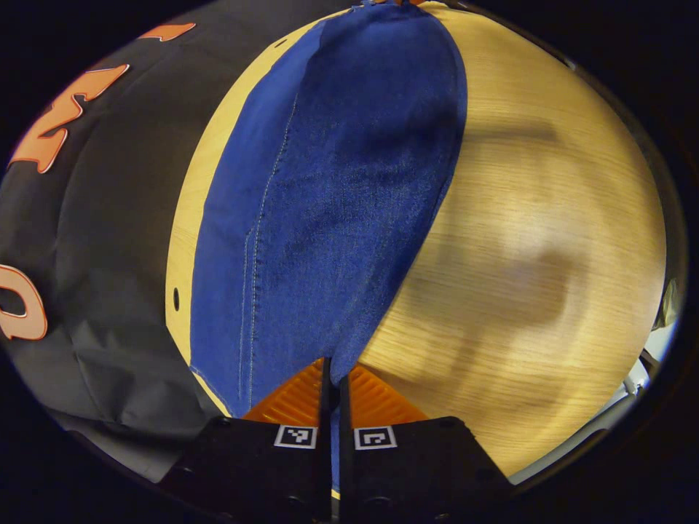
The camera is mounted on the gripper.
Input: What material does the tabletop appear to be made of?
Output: Light wood or wood-look laminate
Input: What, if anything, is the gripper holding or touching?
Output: The gripper appears to be pinching the near end of the blue denim.
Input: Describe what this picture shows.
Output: A fisheye view shows a gripper with orange fingers at a piece of folded blue denim on a light wood-grain table, with black material bearing orange letters on the left.
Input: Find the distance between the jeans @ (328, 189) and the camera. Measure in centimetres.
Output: Around 14.9 cm
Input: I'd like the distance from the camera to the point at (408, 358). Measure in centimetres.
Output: Around 11.6 cm
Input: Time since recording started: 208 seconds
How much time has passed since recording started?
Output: 208 seconds have passed since recording started.
